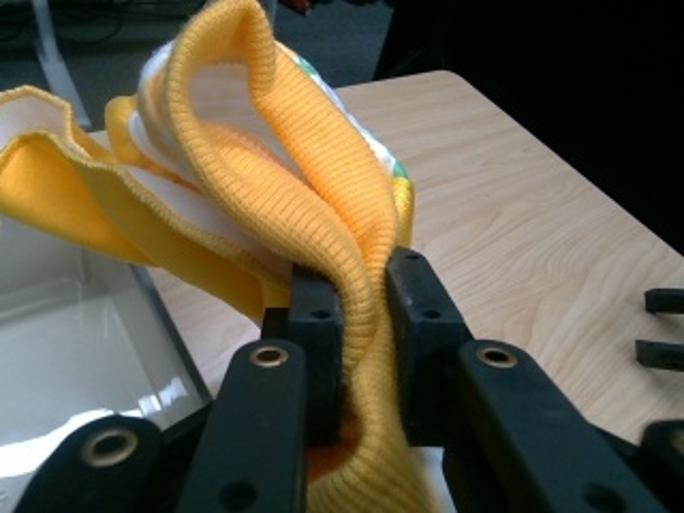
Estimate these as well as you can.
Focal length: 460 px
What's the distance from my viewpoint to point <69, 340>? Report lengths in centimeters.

Approx. 27.6 cm.

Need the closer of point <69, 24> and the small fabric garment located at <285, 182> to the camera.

The small fabric garment located at <285, 182>.

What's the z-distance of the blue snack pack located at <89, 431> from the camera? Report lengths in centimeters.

There isn't a blue snack pack in this view.

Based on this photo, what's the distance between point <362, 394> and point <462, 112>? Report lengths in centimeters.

Approx. 56.6 cm.

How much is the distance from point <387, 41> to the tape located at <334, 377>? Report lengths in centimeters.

I don't see any tape in this image.

